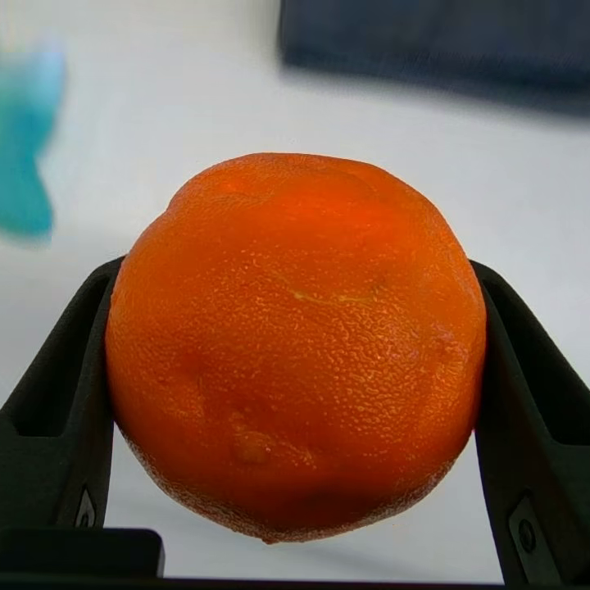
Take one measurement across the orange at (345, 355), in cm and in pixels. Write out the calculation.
Physical size ≈ 6.5 cm
Endpoints: (107, 324), (480, 373)
Size in the image = √((480 - 107)² + (373 - 324)²) = 376 px
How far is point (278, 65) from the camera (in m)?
0.271
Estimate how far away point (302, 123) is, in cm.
27.0
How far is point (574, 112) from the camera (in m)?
0.277
